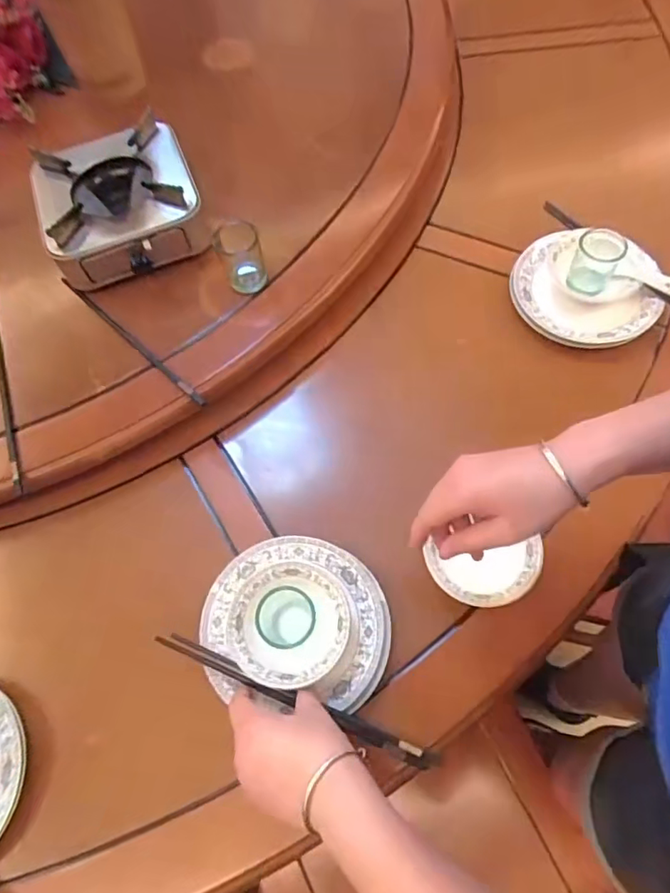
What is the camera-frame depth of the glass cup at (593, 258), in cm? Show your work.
Edges: (608, 229), (585, 296)
Real span across the view: about 8.3 cm
Span in pixels = sqrt((608 - 585)^2 + (296 - 229)^2) = 71 px
Focal length: about 560 px
Depth = focal length * real span / span in pixels = 560 * 8.3 / 71 = 65.5 cm
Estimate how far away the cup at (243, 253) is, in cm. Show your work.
Edges: (225, 221), (255, 295)
Real span across the view: about 9.1 cm
Span in pixels = sqrt((255 - 225)^2 + (295 - 221)^2) = 80 px
Depth = focal length * real span / span in pixels = 560 * 9.1 / 80 = 63.7 cm
